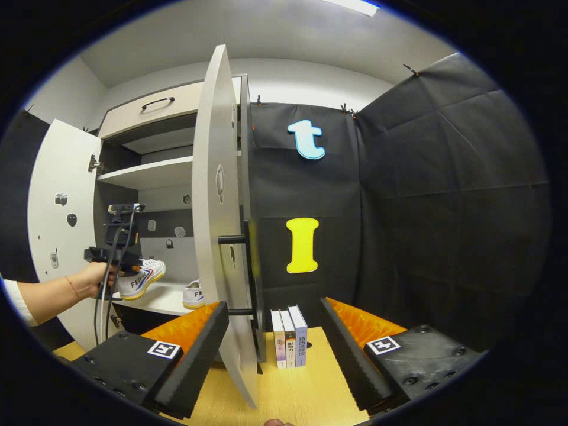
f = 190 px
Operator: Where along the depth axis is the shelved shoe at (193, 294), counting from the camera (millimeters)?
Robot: About 438 mm from the camera.
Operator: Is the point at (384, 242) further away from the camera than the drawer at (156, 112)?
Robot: Yes.
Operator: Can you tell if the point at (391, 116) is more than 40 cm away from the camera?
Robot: Yes.
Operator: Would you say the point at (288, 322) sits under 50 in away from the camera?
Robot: Yes.
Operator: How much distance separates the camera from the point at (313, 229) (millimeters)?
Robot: The depth is 993 mm.
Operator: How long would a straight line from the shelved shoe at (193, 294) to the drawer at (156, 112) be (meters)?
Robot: Best guess: 0.614 m.
